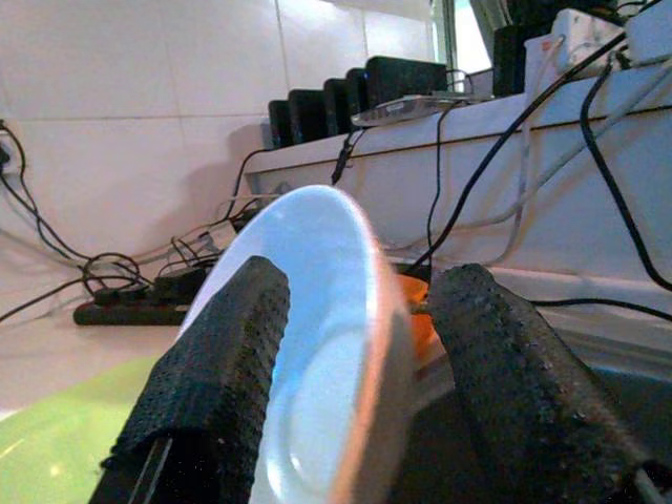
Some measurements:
Q1. Pick the nearer of the point at x=344, y=16 and the point at x=230, y=110.
A1. the point at x=230, y=110

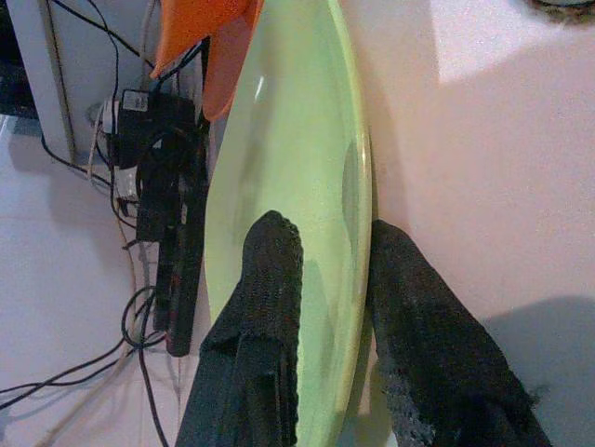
Q2. Pick the nearer of the point at x=480, y=394 and the point at x=441, y=137.
A2. the point at x=480, y=394

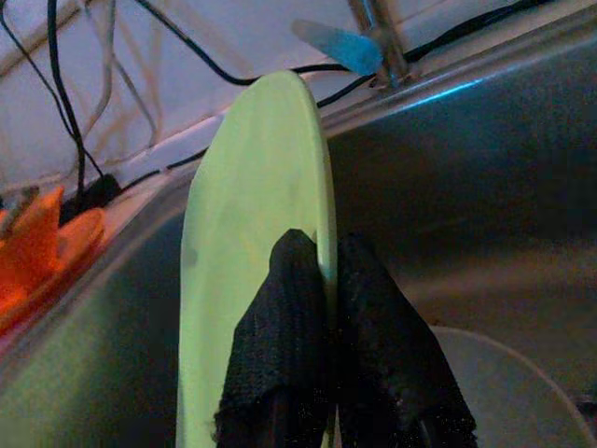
Q3. Pick the nearer of the point at x=50, y=56 and the point at x=319, y=177.
A3. the point at x=319, y=177

